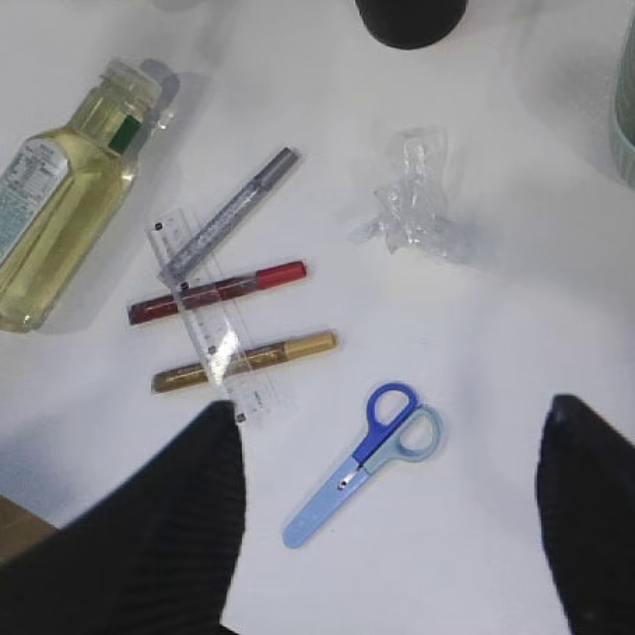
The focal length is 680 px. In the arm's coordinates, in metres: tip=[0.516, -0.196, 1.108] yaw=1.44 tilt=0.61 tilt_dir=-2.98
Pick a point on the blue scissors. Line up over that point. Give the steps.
Blue scissors: at (382, 446)
Where the gripper would land: (478, 388)
Error right in the picture ≈ -0.061 m
Error up in the picture ≈ -0.036 m
Picture right, in the arm's axes = (cos(yaw), sin(yaw)) = (cos(1.44), sin(1.44)) = (0.130, 0.991)
Picture up, in the arm's axes = (-sin(yaw), cos(yaw)) = (-0.991, 0.130)
Move = error right · picture right + error up · picture up = -0.061 · (0.130, 0.991) + (-0.036) · (-0.991, 0.130) = (0.028, -0.065) m
Goal = tip + move = (0.516, -0.196) + (0.028, -0.065) = (0.544, -0.261) m
Distance to move = √(0.028² + (-0.065)²) = 0.071 m
Lined up before moving (within 0.02 m)? 0.071 ≥ 0.02, so no
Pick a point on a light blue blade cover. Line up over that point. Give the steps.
Light blue blade cover: at (329, 498)
Where the gripper would land: (478, 388)
Error right in the picture ≈ -0.096 m
Error up in the picture ≈ -0.068 m
Picture right, in the arm's axes = (cos(yaw), sin(yaw)) = (cos(1.44), sin(1.44)) = (0.130, 0.991)
Picture up, in the arm's axes = (-sin(yaw), cos(yaw)) = (-0.991, 0.130)
Move = error right · picture right + error up · picture up = -0.096 · (0.130, 0.991) + (-0.068) · (-0.991, 0.130) = (0.055, -0.104) m
Goal = tip + move = (0.516, -0.196) + (0.055, -0.104) = (0.571, -0.300) m
Distance to move = √(0.055² + (-0.104)²) = 0.118 m
Lined up before moving (within 0.02 m)? 0.118 ≥ 0.02, so no
